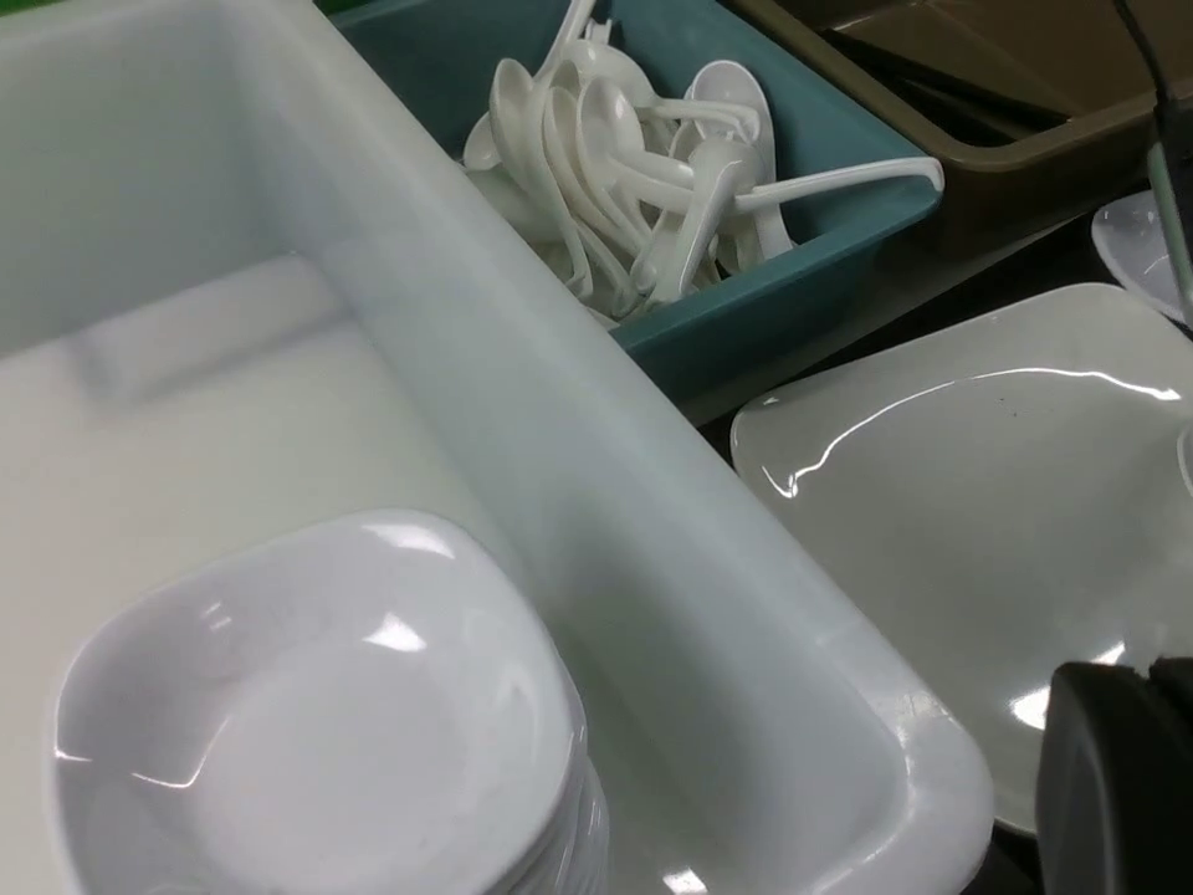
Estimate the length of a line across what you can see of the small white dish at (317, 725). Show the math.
Actual size ≈ 13.0 cm
Edges: (55, 712), (570, 697)
Size in pixels = sqrt((570 - 55)^2 + (712 - 697)^2) = 515 px
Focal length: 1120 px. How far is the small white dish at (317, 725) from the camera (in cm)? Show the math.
Depth = focal length * actual size / size in pixels = 1120 * 13.0 / 515 = 28.3 cm
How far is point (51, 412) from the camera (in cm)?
54.1
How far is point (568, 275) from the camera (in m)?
0.54
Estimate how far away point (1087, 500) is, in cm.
50.9
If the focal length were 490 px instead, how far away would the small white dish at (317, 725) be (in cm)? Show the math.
Depth = focal length * actual size / size in pixels = 490 * 13.0 / 515 = 12.4 cm
